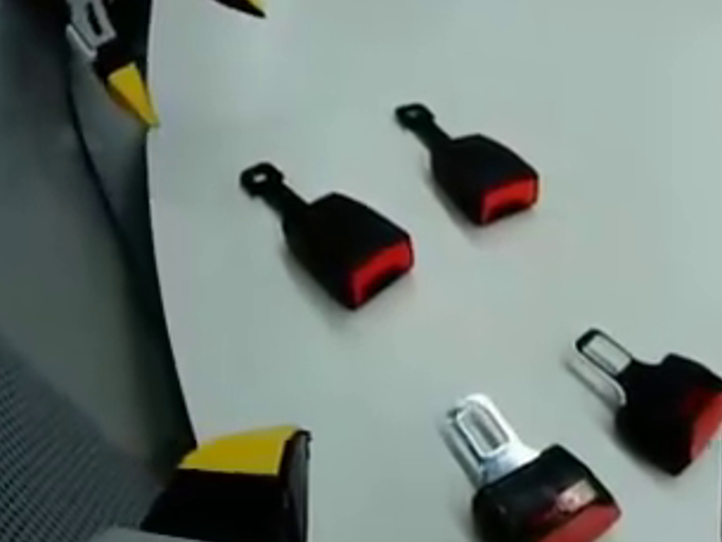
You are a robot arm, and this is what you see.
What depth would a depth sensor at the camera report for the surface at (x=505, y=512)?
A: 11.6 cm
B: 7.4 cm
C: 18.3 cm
C
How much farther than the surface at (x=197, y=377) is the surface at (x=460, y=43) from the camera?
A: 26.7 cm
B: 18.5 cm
A
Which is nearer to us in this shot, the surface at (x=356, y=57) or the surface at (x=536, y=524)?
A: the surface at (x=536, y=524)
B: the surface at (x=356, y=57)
A
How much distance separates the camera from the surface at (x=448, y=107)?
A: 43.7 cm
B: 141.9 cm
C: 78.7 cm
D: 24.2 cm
A
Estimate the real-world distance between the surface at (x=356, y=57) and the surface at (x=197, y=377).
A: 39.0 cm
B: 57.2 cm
A
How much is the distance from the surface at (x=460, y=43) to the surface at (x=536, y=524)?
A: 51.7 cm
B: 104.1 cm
A
